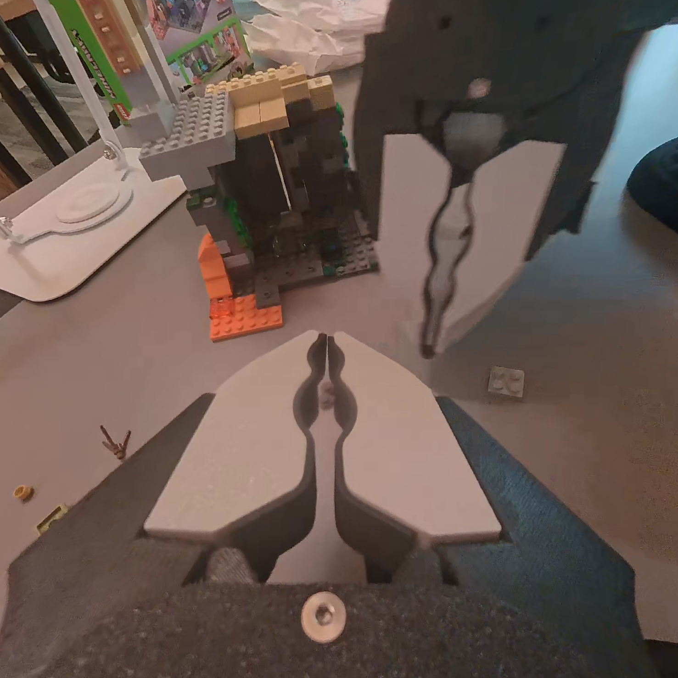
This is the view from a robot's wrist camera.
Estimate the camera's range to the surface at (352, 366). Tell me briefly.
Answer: Depth: 4.2 inches.
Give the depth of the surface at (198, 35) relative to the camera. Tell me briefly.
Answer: Around 19.1 inches.
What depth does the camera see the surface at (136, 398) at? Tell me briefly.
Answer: Around 8.7 inches.
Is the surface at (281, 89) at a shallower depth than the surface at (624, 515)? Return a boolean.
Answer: false
